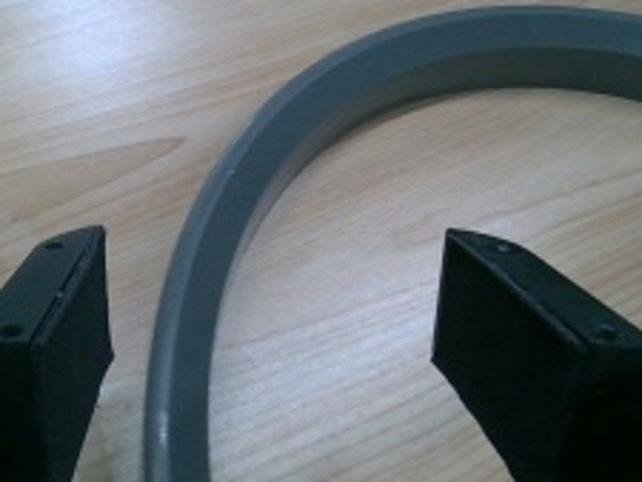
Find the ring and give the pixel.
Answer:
(186, 323)

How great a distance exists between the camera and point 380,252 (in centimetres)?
16.3

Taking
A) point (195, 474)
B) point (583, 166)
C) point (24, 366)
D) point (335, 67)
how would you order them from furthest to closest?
point (583, 166) > point (335, 67) > point (195, 474) > point (24, 366)

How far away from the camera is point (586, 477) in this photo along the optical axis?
0.251 feet

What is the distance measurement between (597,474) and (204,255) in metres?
0.084

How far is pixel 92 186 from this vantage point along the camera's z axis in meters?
0.154

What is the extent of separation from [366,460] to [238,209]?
0.202 feet

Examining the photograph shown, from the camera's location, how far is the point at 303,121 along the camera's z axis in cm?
16.3

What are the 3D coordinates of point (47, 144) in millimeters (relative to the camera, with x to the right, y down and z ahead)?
(-74, -26, 158)

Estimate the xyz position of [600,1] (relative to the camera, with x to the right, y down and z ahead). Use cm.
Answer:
(10.3, -9.0, 25.0)

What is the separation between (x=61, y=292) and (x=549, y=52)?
0.174 meters

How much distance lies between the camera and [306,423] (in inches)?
5.31

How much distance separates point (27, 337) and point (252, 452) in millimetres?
74

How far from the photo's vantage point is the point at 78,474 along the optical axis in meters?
0.118

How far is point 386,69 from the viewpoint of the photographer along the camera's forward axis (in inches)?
7.04

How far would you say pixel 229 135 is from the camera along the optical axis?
0.569 feet

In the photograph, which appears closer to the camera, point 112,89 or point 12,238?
point 12,238

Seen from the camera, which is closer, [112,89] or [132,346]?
[132,346]
